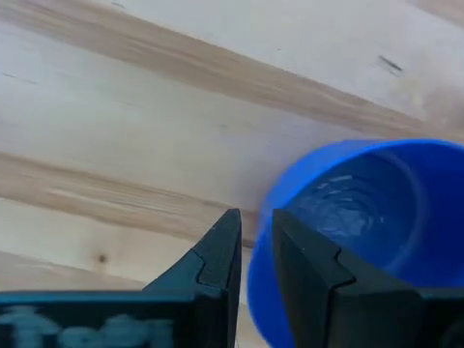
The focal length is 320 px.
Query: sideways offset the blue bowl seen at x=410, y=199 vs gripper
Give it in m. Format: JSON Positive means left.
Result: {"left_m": -0.082}
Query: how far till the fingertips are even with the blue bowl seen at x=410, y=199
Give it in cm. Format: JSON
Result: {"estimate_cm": 5.2}
